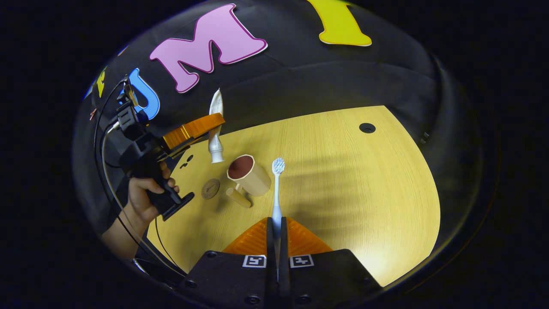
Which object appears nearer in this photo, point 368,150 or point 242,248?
point 242,248

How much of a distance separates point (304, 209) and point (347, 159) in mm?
176

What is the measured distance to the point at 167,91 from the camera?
1.121 feet

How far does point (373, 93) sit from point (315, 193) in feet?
1.447

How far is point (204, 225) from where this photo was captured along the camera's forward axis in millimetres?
342

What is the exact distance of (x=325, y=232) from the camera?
0.739 feet

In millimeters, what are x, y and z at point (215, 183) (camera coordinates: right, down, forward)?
(-208, 99, 451)

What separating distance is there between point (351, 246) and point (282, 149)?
362mm

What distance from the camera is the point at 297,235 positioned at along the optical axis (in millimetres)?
97

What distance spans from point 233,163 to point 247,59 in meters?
0.337

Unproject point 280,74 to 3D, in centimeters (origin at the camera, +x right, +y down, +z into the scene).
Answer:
(1.8, -28.4, 34.5)

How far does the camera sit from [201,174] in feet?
1.718

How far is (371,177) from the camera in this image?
0.258 metres

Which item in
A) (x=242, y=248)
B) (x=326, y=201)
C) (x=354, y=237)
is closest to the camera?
(x=242, y=248)

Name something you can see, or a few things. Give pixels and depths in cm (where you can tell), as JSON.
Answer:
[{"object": "toothbrush", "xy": [277, 189]}, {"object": "cup", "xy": [248, 174], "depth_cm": 28.7}]

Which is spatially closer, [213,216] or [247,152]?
[213,216]

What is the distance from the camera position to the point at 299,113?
50.0 cm

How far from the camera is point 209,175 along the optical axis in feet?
1.636
